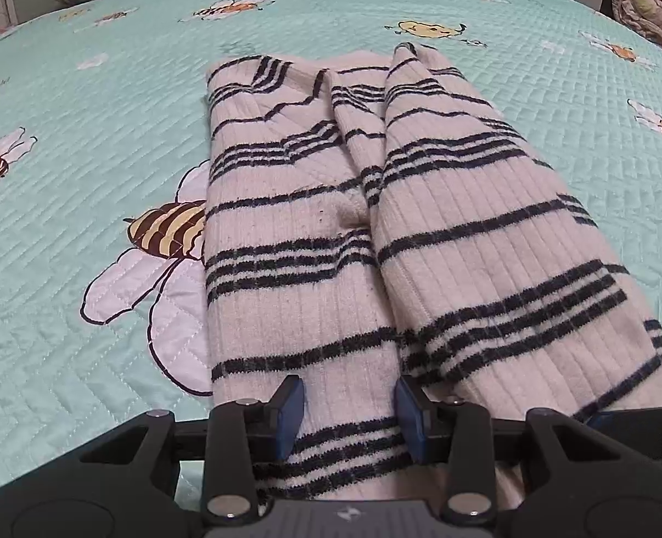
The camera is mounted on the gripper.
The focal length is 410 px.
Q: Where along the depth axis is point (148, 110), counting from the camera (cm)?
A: approx. 33.1 cm
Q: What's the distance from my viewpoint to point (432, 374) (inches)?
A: approx. 5.8 in
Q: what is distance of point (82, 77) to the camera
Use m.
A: approx. 0.417 m
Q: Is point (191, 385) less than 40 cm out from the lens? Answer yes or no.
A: yes
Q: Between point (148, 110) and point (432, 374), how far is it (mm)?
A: approx. 335 mm
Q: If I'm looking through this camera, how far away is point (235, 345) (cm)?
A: approx. 15.4 cm
